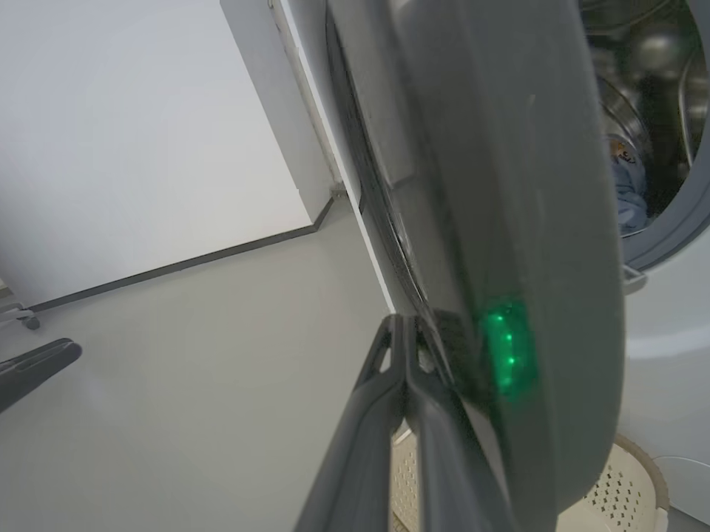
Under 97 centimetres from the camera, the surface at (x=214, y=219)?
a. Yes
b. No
b
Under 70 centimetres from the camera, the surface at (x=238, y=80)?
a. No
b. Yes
a
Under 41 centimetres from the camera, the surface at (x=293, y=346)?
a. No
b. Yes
a
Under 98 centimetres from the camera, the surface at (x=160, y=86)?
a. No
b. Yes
a
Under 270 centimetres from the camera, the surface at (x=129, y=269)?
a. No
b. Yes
b
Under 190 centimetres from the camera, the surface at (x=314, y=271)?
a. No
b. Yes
b
